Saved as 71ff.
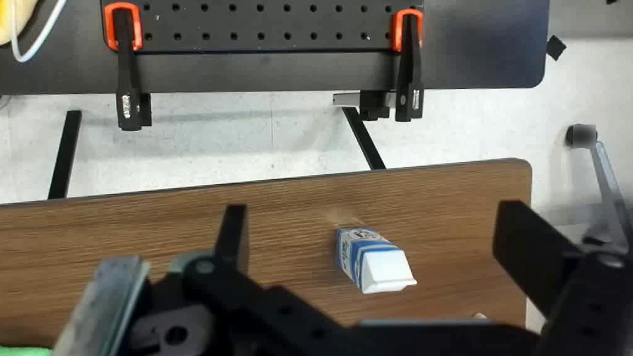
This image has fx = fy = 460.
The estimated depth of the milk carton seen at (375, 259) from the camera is 40.6 cm.
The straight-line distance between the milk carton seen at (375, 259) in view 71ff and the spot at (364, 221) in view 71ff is 9.3 cm.
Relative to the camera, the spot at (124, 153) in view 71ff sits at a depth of 108.3 cm.
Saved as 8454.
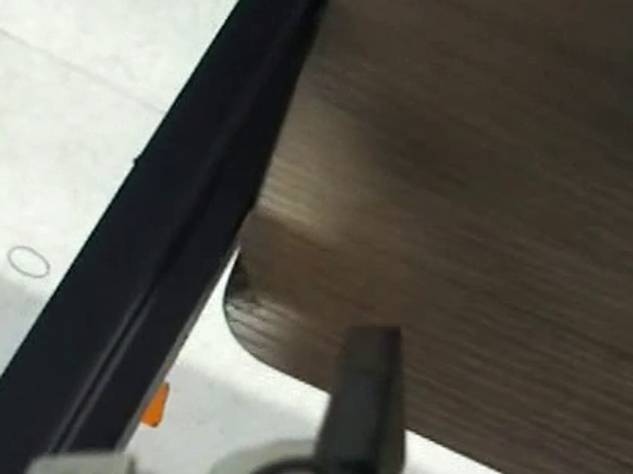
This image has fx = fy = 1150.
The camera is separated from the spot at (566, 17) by 23.0 cm.
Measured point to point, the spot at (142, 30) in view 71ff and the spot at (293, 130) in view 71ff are 77.8 cm apart.
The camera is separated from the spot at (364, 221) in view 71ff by 49.5 cm.
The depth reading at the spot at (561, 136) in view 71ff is 144.8 cm.
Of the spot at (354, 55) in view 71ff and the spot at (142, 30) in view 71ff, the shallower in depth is the spot at (142, 30) in view 71ff.
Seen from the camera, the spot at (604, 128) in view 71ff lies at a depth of 148.1 cm.
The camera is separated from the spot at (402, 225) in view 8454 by 26.8 cm.
